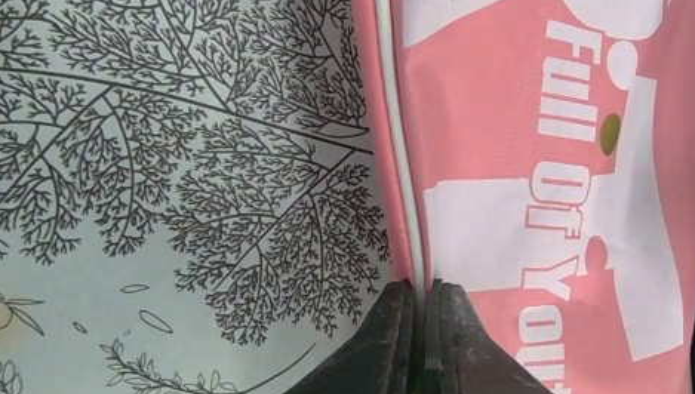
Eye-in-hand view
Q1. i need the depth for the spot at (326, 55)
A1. 17.4 centimeters

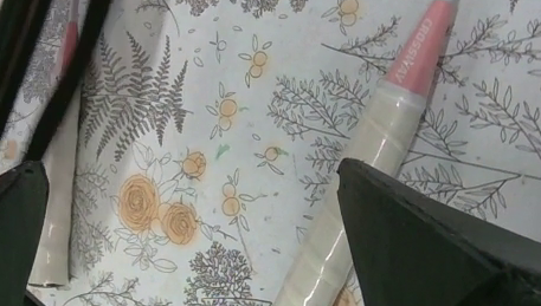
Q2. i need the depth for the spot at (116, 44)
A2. 37.9 centimeters

